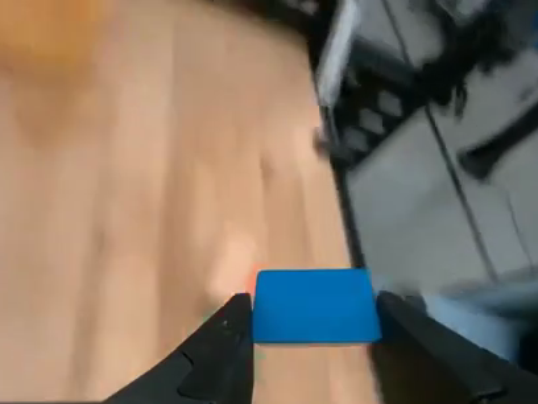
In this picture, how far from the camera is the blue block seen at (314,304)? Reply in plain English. The distance from the camera to the blue block seen at (314,304) is 10.0 cm.
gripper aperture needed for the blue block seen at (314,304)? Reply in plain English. A gripper closing on the blue block seen at (314,304) needs an opening of about 2.8 cm.
